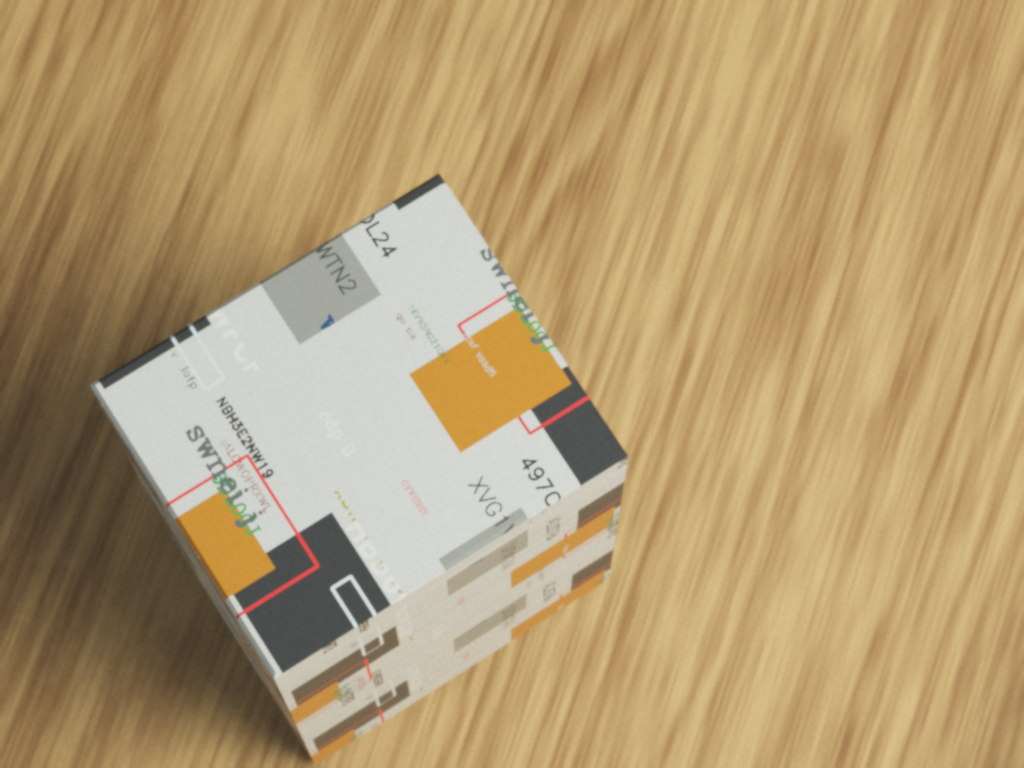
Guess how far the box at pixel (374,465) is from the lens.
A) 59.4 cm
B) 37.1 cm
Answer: A
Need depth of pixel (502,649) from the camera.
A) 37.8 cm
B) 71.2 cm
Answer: B
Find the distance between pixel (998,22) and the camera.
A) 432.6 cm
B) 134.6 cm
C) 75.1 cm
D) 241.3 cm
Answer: C
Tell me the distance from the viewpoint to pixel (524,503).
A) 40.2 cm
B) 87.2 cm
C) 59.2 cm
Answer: C
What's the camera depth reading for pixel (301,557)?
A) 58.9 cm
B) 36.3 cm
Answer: A
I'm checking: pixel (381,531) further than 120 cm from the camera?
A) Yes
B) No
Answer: B
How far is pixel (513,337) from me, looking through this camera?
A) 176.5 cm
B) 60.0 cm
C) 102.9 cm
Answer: B
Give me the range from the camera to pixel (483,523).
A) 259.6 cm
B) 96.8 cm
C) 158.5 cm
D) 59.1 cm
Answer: D
